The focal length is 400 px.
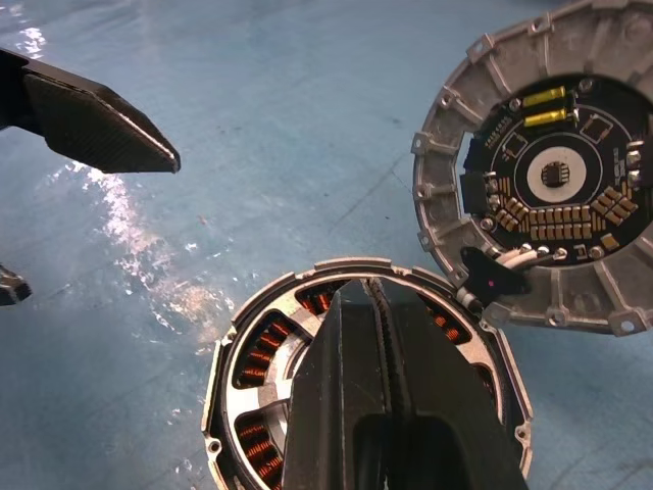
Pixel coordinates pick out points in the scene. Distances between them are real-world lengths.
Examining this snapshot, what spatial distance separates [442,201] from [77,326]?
0.522 feet

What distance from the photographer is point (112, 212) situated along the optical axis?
220 millimetres

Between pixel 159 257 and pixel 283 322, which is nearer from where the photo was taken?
pixel 283 322

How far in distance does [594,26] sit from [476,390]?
9.6 cm

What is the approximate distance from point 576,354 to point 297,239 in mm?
130

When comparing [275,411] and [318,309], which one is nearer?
[275,411]

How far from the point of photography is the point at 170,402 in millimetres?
149

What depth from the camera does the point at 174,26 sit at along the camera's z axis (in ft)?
1.323

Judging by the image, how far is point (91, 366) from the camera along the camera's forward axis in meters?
0.159

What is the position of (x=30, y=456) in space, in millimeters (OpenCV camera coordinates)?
(-101, 73, 138)

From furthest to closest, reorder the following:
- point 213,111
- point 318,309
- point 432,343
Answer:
1. point 213,111
2. point 318,309
3. point 432,343

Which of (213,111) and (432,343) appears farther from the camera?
(213,111)

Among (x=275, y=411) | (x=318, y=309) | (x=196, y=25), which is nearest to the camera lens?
(x=275, y=411)

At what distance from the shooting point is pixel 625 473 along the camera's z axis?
0.434 ft

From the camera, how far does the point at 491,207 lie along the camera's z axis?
12.9 centimetres

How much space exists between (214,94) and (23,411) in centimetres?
23.9

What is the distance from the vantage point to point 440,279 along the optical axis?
5.46 inches

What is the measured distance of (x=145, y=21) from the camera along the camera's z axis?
1.361ft

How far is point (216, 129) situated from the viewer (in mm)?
272

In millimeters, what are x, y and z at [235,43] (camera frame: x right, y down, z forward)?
(-81, -187, 369)

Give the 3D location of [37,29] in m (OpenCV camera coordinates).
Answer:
(-0.291, -0.222, 0.406)

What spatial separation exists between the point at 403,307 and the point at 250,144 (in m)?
0.203

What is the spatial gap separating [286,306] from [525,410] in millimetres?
77
